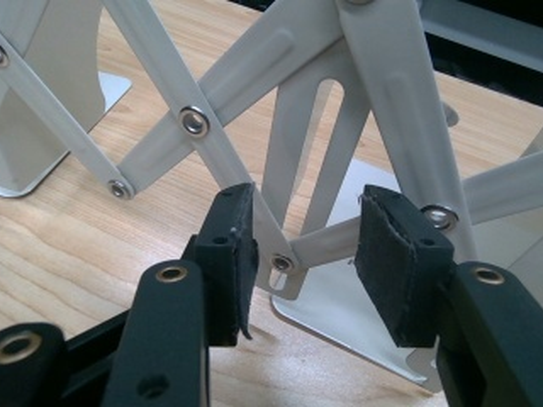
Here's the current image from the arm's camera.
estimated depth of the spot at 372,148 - 11 in
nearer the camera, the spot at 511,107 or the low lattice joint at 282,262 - the low lattice joint at 282,262
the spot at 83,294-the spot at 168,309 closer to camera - the spot at 168,309
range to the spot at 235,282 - 3 in
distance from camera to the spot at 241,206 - 4 in
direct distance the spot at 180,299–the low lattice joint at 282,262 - 3 in
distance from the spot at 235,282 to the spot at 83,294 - 5 in
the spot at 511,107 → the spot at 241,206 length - 15 in
